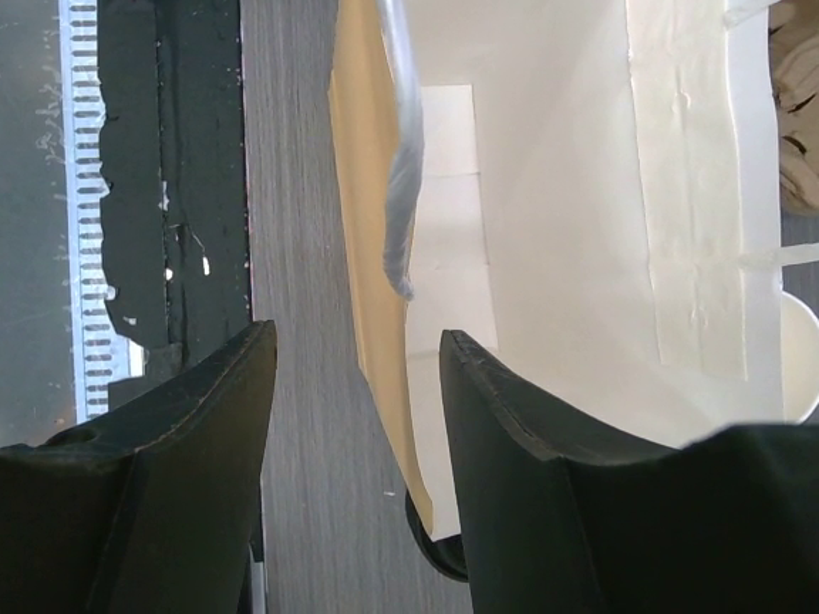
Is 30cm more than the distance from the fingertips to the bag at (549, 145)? Yes
